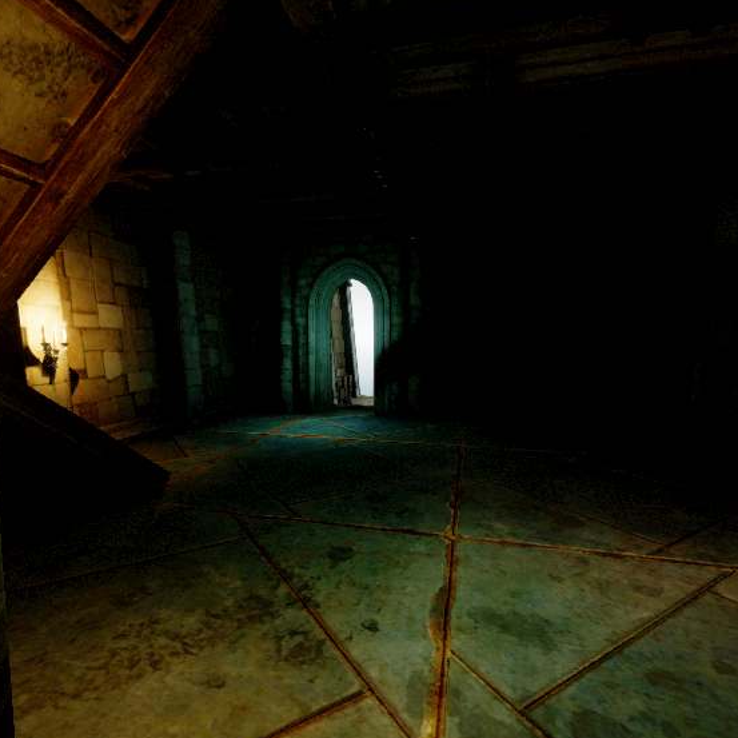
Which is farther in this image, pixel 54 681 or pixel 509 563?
pixel 509 563

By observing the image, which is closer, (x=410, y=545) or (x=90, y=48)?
(x=90, y=48)

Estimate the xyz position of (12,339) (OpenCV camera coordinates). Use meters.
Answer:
(-5.46, -0.44, 6.51)

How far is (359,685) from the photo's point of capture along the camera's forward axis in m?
2.66

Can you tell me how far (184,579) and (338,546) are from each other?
148cm

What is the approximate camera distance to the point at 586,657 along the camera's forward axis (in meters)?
2.92

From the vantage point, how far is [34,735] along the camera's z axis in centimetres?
230

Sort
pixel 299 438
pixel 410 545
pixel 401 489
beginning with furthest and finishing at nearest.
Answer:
pixel 299 438
pixel 401 489
pixel 410 545

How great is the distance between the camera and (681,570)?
403cm

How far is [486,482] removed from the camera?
6.46 metres

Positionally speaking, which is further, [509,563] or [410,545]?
[410,545]

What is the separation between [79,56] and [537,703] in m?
4.79

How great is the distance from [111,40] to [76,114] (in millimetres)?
539

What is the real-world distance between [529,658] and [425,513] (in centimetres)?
246

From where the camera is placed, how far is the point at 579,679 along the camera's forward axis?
272 centimetres

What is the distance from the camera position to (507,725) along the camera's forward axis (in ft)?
7.86

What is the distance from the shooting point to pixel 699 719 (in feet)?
8.01

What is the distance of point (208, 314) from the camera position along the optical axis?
12.1 meters

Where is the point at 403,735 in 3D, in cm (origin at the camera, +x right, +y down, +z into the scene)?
(19, 202, 233)

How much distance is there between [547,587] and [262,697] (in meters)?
2.50

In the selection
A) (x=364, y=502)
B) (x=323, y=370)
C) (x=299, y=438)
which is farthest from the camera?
(x=323, y=370)

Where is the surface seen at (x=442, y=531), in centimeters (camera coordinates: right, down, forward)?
(83, 184, 480)

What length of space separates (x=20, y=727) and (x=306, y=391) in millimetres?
10049
